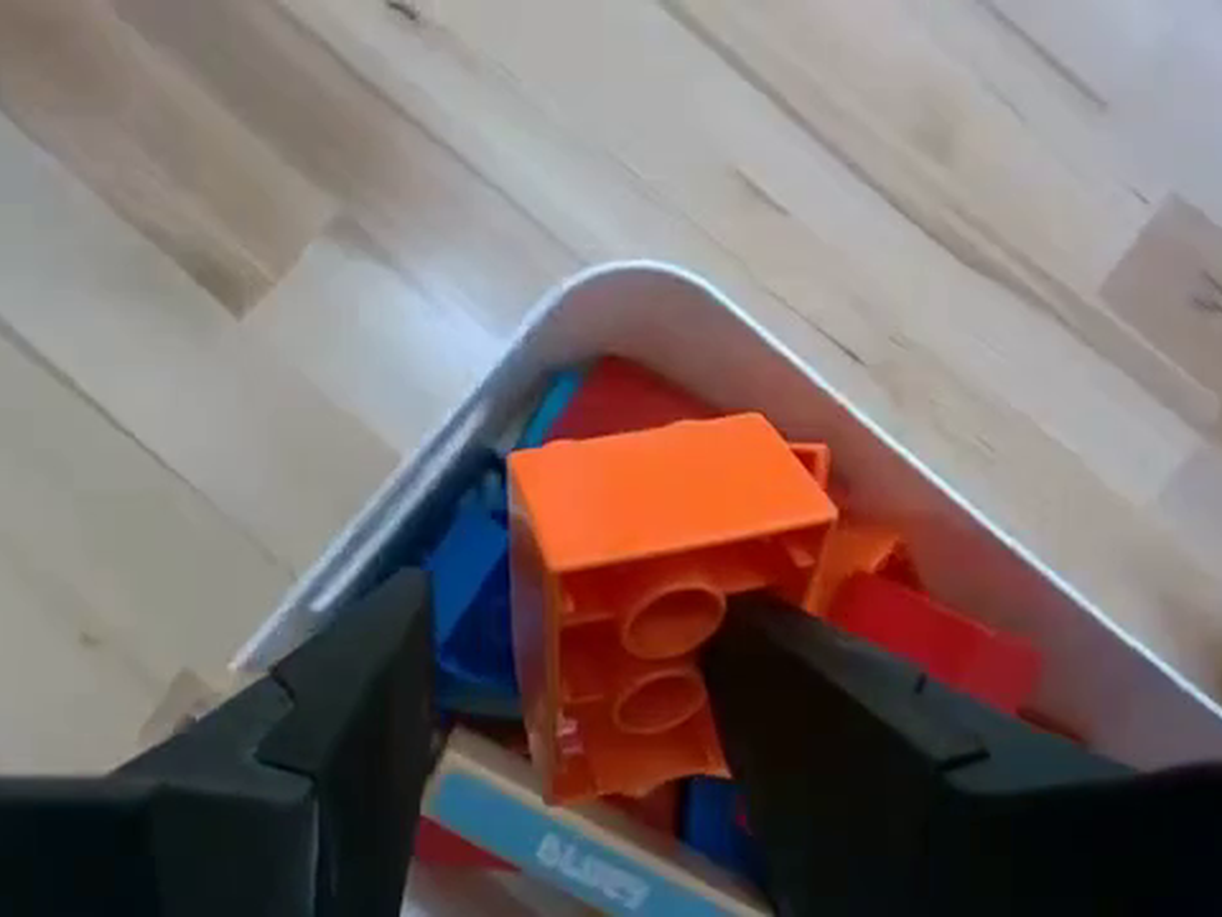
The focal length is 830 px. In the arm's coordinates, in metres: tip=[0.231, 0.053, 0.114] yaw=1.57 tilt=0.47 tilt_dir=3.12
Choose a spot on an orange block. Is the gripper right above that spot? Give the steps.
Orange block: at (670, 518)
Spot straight below the gripper: (575, 604)
Offset right in the image ≈ 0.007 m
Offset up in the image ≈ 0.010 m
Image right, in the arm's axes = (cos(yaw), sin(yaw)) = (cos(1.57), sin(1.57)) = (0.001, 1.000)
Image up, in the arm's axes = (-sin(yaw), cos(yaw)) = (-1.000, 0.001)
Move = offset right × image right + offset up × image up = 0.007 × (0.001, 1.000) + 0.010 × (-1.000, 0.001) = (-0.010, 0.007) m
Goal = tip + move = (0.231, 0.053) + (-0.010, 0.007) = (0.221, 0.060) m
Distance to move = √((-0.010)² + 0.007²) = 0.012 m
Lined up (within 0.02 m)? 0.012 < 0.02, so yes
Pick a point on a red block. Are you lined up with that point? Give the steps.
Red block: at (976, 658)
Spot straight below the gripper: (575, 604)
Offset right in the image ≈ 0.083 m
Offset up in the image ≈ -0.014 m
Image right, in the arm's axes = (cos(yaw), sin(yaw)) = (cos(1.57), sin(1.57)) = (0.001, 1.000)
Image up, in the arm's axes = (-sin(yaw), cos(yaw)) = (-1.000, 0.001)
Move = offset right × image right + offset up × image up = 0.083 × (0.001, 1.000) + (-0.014) × (-1.000, 0.001) = (0.014, 0.083) m
Goal = tip + move = (0.231, 0.053) + (0.014, 0.083) = (0.245, 0.136) m
Distance to move = √(0.014² + 0.083²) = 0.084 m
Lined up (within 0.02 m)? 0.084 ≥ 0.02, so no
